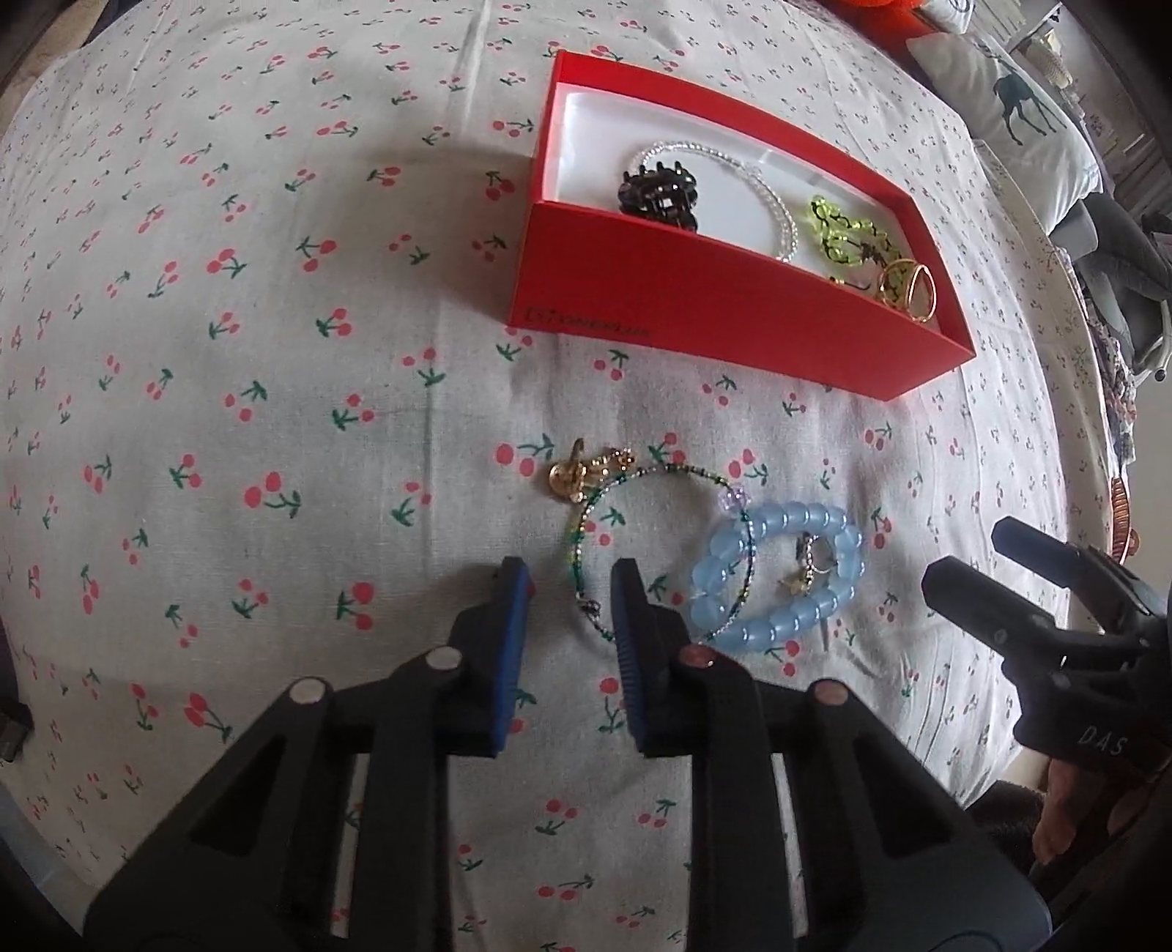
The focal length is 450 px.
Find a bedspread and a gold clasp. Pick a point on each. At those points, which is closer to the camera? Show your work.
Bedspread: pixel (283, 431), depth ≈ 11.1 cm
Gold clasp: pixel (571, 477), depth ≈ 13.1 cm
Comparison: 11.1 < 13.1
Closer: bedspread
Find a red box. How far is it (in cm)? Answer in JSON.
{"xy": [612, 275], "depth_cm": 11.2}
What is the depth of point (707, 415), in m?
0.145
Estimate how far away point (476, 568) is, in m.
0.118
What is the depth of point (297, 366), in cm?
11.4
